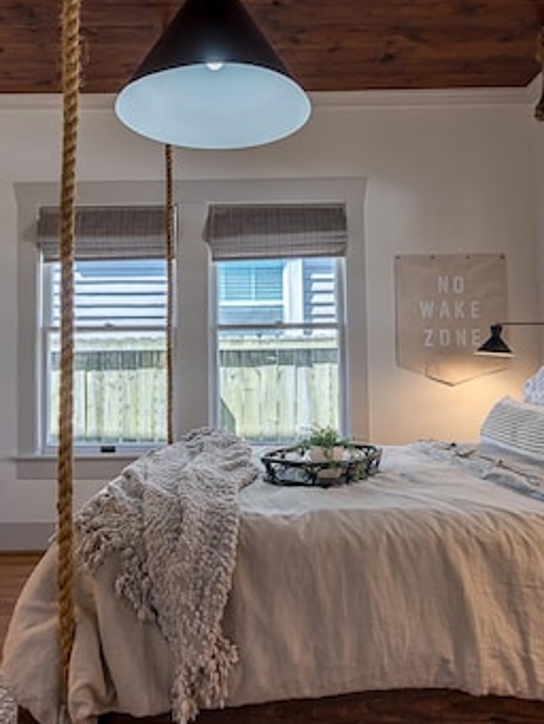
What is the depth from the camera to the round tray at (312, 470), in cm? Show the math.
Opposite edges: (262, 470), (380, 461)
Real size across the line of sight ≈ 34.9 cm
Apparent size = √((380 − 262)² + (470 − 461)²) = 118 px
Focal length ≈ 660 px
Depth = focal length × real size / apparent size = 660 × 34.9 / 118 = 195.2 cm
